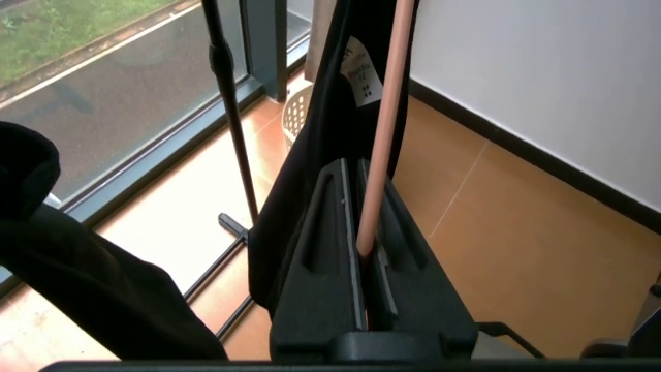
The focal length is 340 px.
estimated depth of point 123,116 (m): 1.1
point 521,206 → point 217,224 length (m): 1.2
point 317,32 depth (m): 1.3
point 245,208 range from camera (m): 1.2
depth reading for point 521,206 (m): 1.4
